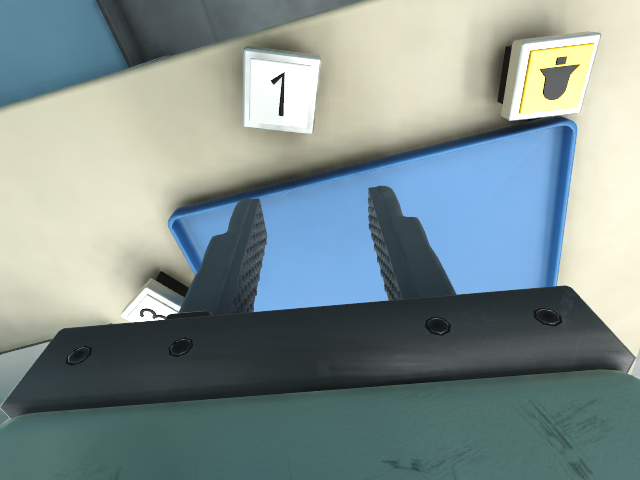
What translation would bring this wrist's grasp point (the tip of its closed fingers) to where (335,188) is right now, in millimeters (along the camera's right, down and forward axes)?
(11, -18, 51)

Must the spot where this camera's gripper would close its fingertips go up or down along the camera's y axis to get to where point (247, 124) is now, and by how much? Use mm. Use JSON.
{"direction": "up", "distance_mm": 42}

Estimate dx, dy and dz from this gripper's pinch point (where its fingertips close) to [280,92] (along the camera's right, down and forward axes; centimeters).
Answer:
(-1.6, -5.3, 0.0)

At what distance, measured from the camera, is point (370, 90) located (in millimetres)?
189

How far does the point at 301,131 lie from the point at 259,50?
1.52 inches

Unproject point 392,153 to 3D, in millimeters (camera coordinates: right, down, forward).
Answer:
(41, -49, 208)

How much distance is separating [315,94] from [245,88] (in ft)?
0.10

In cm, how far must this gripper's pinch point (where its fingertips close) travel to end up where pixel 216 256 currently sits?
5.6

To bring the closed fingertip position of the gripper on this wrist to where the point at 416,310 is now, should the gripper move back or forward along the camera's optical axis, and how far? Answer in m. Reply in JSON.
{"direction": "back", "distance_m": 0.089}

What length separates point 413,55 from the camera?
181 mm

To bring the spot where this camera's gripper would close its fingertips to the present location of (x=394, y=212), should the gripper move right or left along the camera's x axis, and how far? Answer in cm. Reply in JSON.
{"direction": "right", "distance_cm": 2.9}

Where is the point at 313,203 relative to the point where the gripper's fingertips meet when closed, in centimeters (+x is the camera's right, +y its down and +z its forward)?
(-0.2, -1.0, 5.6)

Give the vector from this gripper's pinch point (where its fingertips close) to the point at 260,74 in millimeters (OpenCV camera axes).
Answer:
(-24, -60, -4)

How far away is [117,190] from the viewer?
216 millimetres

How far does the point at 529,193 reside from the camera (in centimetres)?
21.9

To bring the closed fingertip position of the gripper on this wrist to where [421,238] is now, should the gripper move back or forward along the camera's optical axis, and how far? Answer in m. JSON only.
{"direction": "back", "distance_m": 0.044}

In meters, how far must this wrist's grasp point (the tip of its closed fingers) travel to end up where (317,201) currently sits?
0.06

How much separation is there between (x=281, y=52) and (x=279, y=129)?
0.03 metres

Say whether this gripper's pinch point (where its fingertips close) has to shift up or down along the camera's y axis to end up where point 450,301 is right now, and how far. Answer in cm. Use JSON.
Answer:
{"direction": "down", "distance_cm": 2.5}

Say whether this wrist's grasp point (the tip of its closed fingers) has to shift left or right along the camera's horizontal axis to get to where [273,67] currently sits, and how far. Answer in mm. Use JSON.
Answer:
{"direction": "left", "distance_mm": 18}
